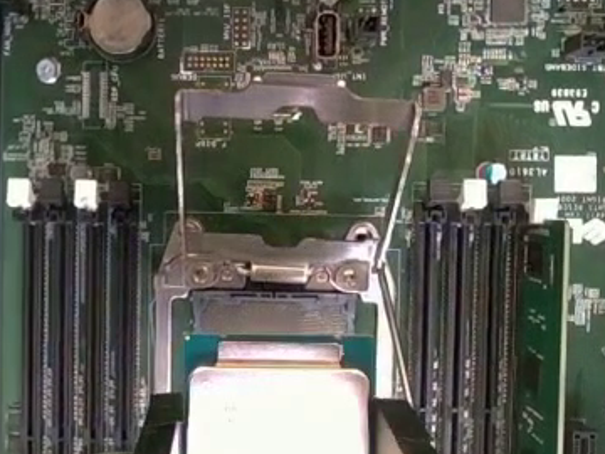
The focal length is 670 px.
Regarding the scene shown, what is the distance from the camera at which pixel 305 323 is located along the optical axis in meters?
0.209

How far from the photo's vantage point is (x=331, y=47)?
0.664 feet

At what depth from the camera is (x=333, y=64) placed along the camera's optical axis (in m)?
0.212

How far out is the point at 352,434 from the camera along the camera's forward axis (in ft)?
0.500

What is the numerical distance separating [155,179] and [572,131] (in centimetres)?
13.3

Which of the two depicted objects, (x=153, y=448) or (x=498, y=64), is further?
(x=498, y=64)

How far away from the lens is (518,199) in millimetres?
200

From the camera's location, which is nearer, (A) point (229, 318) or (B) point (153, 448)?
(B) point (153, 448)

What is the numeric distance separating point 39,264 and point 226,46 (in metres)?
0.092

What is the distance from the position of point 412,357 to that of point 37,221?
0.126 metres

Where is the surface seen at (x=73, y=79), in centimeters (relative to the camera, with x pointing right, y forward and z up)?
(-7.4, 20.6, 4.7)

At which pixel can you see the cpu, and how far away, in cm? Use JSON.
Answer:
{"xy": [278, 417], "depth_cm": 15.1}

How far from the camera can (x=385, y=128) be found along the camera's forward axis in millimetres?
214

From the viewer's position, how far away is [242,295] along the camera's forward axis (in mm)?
208

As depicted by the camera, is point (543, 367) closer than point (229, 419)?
No

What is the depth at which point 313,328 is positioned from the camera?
21.0 cm

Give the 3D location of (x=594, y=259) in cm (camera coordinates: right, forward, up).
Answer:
(9.2, 22.2, -1.0)

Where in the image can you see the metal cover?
[294,96]

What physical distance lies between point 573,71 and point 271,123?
0.097 m
